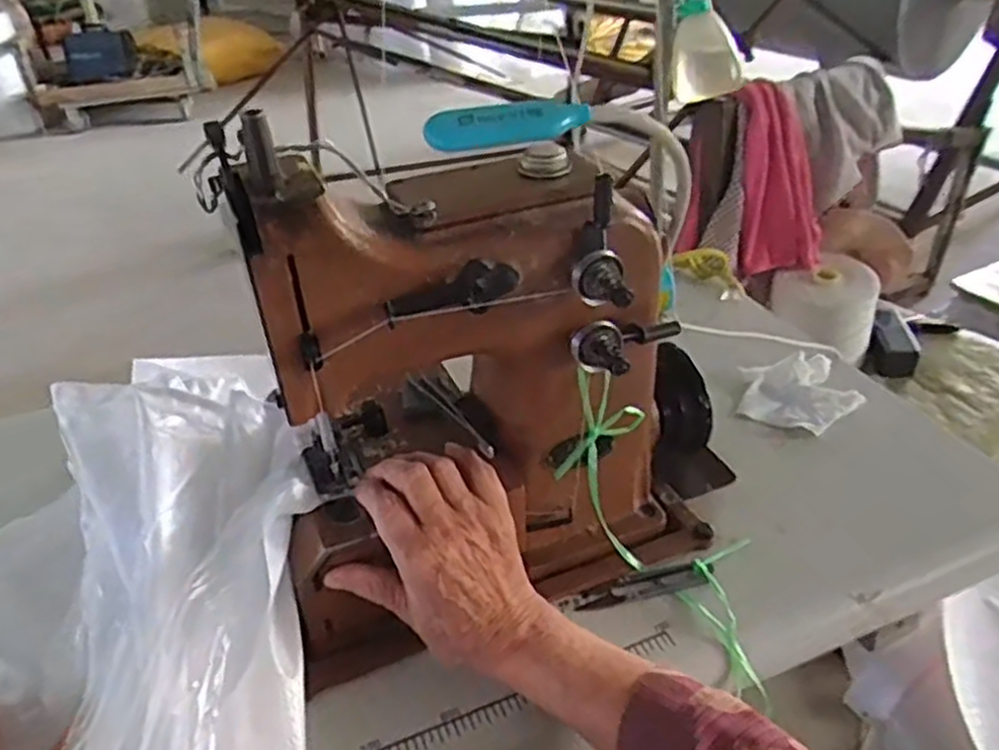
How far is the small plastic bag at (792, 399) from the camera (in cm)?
71.6
